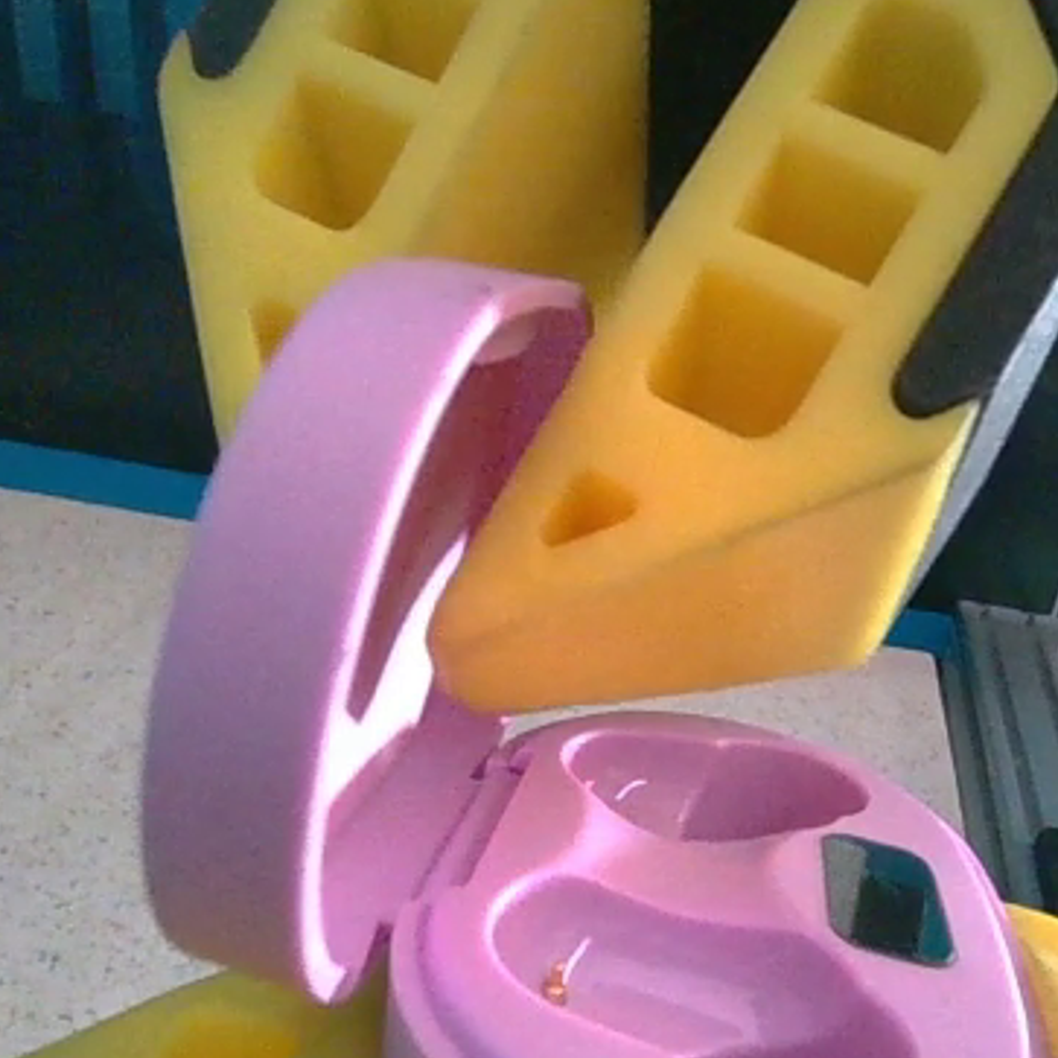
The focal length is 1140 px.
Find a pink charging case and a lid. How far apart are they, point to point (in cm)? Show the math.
Pink charging case: pixel (712, 1015), depth ≈ 6.7 cm
Lid: pixel (310, 762), depth ≈ 5.0 cm
Difference in the image plane ≈ 2.5 cm
Depth difference = 6.7 - 5.0 = 1.7 cm
Straight-line distance = sqrt(difference in the image plane^2 + depth difference^2) = sqrt(2.5^2 + 1.7^2) = 3.0 cm
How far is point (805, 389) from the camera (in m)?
0.079
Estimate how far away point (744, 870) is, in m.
0.073
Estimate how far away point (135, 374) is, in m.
0.711
